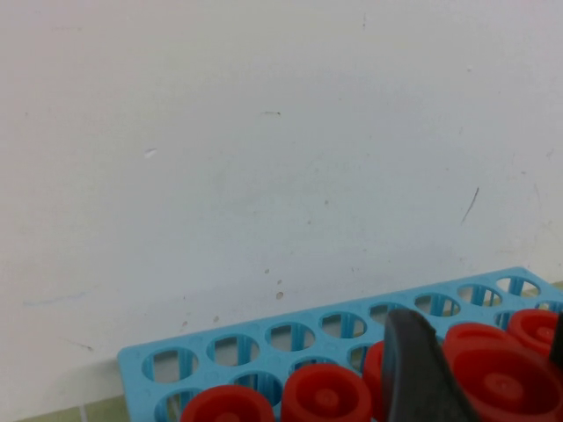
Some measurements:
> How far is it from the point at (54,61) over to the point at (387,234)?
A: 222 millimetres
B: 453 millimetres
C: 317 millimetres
A
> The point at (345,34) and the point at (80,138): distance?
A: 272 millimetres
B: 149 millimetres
B
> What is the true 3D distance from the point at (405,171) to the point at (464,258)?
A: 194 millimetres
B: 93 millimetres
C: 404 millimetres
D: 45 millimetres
B
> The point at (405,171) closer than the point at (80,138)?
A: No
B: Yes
A
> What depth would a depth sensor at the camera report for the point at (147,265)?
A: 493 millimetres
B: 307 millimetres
B
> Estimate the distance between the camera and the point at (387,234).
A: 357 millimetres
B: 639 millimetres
A
